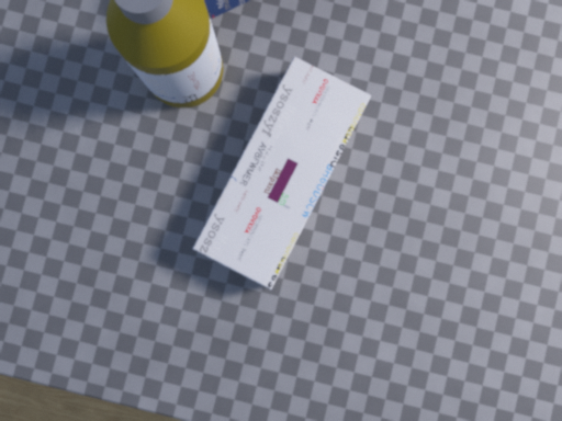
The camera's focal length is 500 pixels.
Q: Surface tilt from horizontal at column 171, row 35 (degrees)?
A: approx. 55 deg
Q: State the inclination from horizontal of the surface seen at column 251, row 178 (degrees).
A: approx. 0 deg
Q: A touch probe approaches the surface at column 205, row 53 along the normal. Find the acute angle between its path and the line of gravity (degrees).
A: approx. 90 deg
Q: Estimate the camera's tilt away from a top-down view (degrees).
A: approx. 4 deg
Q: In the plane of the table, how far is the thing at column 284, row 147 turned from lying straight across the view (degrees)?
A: approx. 63 deg
